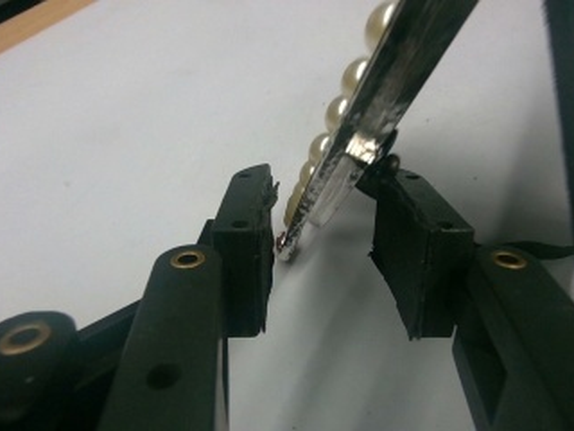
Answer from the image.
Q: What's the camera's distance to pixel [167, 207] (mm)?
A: 179
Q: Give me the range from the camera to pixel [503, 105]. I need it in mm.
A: 202
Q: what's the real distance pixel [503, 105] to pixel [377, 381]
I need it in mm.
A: 161
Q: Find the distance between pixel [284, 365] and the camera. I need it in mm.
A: 130
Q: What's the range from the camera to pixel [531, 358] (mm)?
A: 51
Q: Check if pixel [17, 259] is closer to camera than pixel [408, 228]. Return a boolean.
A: false
